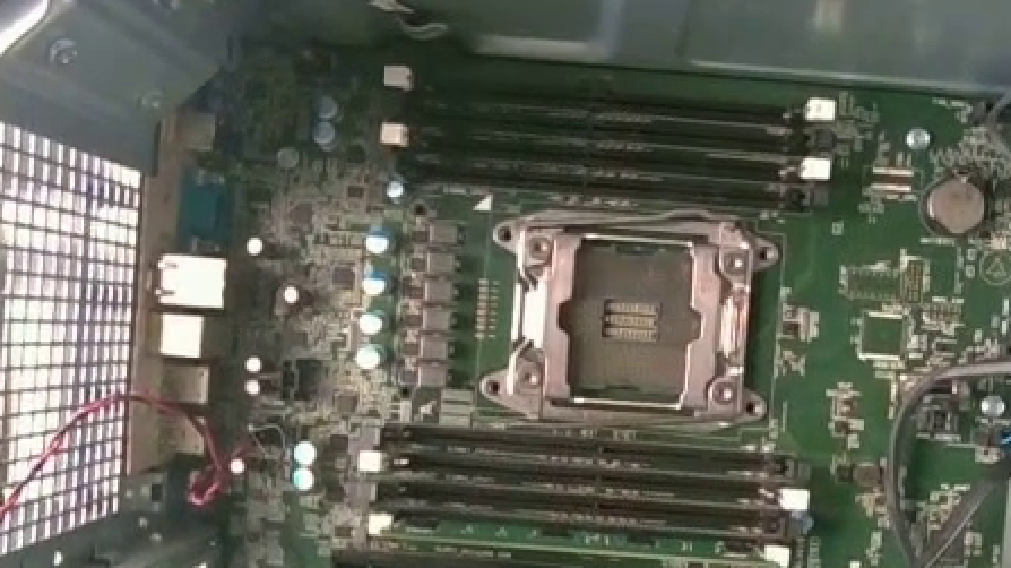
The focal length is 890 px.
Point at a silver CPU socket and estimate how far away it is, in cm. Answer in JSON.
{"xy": [632, 320], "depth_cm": 32.9}
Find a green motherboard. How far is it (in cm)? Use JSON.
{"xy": [892, 329], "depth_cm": 33.0}
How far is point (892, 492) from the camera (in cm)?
32.1
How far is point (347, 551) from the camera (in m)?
0.33
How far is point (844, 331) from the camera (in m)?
0.33
